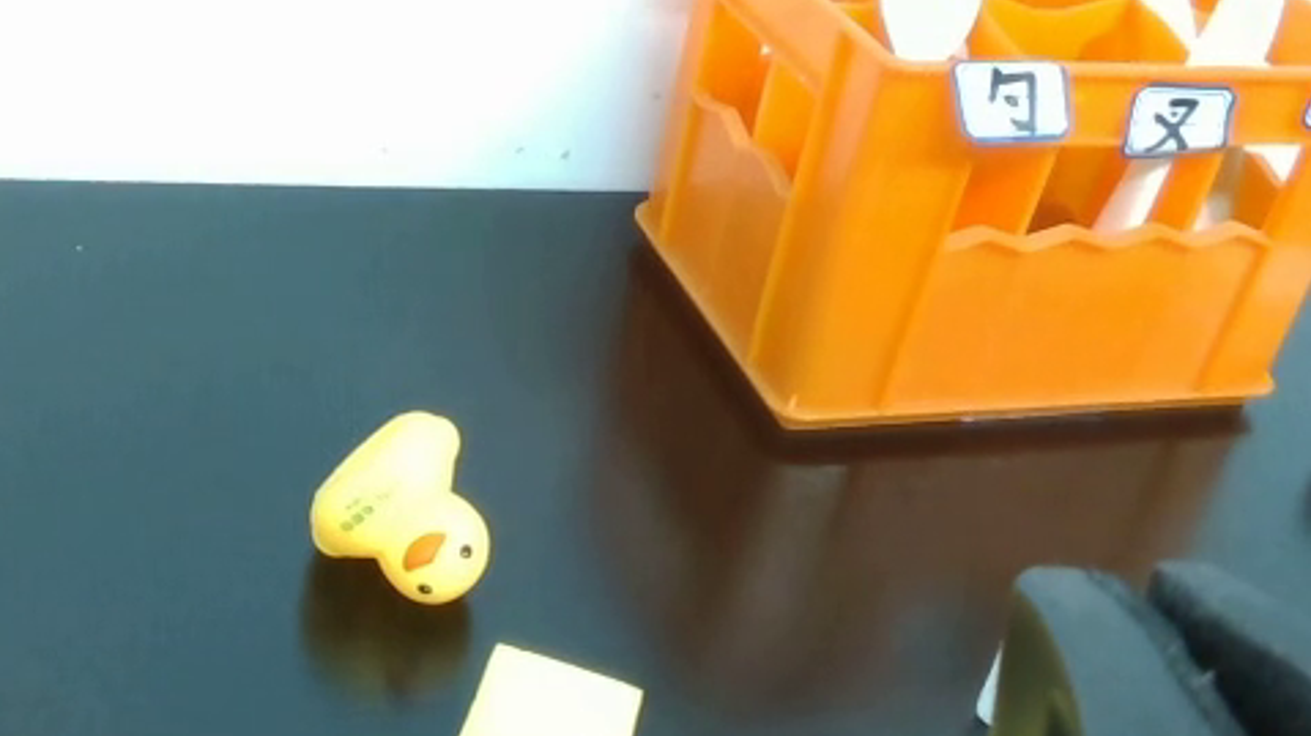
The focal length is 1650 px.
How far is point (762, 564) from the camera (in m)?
0.50
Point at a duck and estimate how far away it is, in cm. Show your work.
Position in the image: (400, 513)
Endpoints: (371, 437), (421, 602)
Size in pixels = sqrt((421 - 371)^2 + (602 - 437)^2) = 172 px
Real size: about 4.7 cm
Depth = focal length * real size / size in pixels = 1650 * 4.7 / 172 = 45.1 cm
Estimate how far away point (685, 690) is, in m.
0.45
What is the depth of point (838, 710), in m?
0.45
